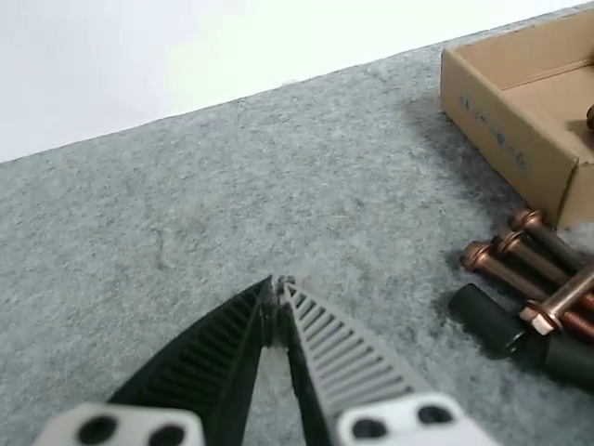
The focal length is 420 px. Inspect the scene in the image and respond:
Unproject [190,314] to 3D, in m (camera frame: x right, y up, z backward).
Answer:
(-0.065, -0.056, -0.258)

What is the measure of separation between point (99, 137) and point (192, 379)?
437 mm

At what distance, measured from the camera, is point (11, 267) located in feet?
1.092

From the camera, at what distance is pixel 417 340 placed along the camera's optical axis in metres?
0.213

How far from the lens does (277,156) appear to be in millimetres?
362

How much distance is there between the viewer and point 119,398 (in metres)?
0.081

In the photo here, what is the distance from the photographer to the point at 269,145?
14.81 inches

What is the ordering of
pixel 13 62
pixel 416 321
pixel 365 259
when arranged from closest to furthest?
pixel 416 321
pixel 365 259
pixel 13 62

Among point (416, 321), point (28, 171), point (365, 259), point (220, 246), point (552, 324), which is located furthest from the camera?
point (28, 171)

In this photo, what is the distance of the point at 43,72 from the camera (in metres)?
0.411

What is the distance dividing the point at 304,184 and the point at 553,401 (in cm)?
20.8

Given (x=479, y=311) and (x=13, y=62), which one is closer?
(x=479, y=311)

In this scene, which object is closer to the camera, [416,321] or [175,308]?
[416,321]

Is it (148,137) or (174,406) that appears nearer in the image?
(174,406)

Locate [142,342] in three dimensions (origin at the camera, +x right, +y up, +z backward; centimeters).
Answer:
(-9.2, -7.1, -25.1)

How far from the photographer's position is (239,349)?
3.94 inches

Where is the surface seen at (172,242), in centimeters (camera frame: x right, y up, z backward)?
(-9.3, -1.4, -31.1)

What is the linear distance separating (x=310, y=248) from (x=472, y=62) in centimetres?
19.9

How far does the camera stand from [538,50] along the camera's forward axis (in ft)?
1.092

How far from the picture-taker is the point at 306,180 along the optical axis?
0.329 m

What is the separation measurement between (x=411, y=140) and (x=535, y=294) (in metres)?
0.164

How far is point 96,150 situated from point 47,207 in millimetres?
87

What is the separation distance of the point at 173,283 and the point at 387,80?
0.927ft
